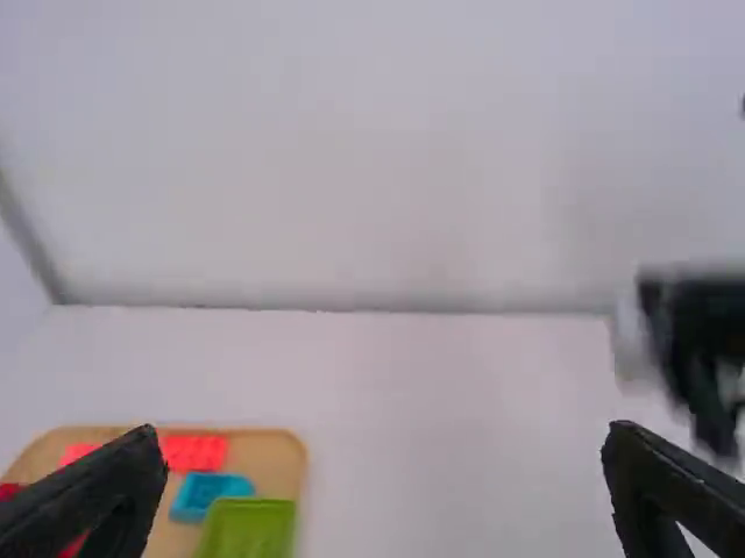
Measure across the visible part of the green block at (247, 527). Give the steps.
Physical span ≈ 6.3 cm
Opposite edges: (203, 527), (292, 527)
Apparent span = 292 - 203 = 89 px
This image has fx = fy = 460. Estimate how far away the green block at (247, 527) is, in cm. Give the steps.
Distance = focal length · physical span / apparent span = 460 · 6.3 / 89 = 32.6 cm
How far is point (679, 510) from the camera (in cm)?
7.1
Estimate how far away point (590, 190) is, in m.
0.487
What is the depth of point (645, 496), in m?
0.080
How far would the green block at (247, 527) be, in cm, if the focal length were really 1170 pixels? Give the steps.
Distance = focal length · physical span / apparent span = 1170 · 6.3 / 89 = 82.8 cm
